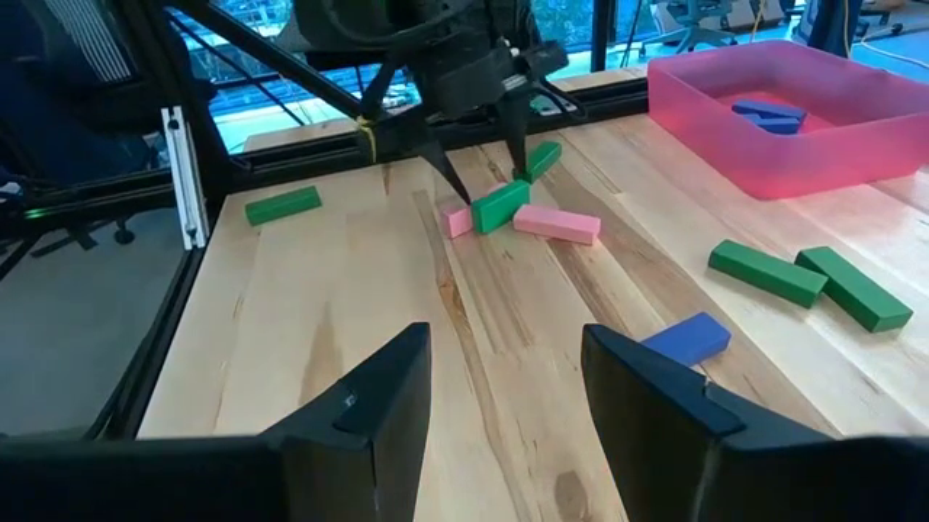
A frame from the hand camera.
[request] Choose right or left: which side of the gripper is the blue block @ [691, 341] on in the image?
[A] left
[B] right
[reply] [B]
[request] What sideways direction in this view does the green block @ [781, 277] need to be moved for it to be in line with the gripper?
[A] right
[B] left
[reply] [B]
